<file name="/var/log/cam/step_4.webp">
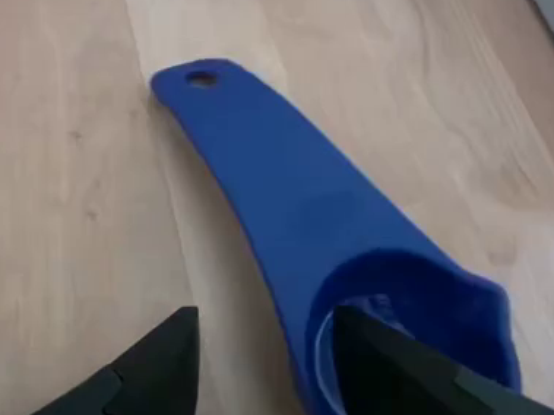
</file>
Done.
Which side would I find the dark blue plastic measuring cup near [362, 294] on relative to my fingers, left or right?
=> right
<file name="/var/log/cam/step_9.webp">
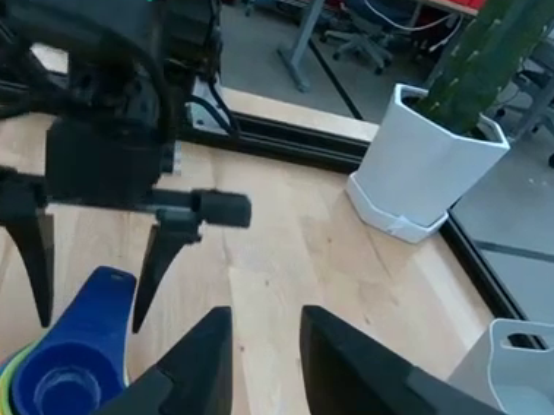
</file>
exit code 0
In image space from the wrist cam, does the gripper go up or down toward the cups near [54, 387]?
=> down
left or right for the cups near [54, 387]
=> left
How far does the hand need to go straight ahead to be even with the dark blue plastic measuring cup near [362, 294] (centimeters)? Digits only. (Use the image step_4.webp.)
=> 1.0
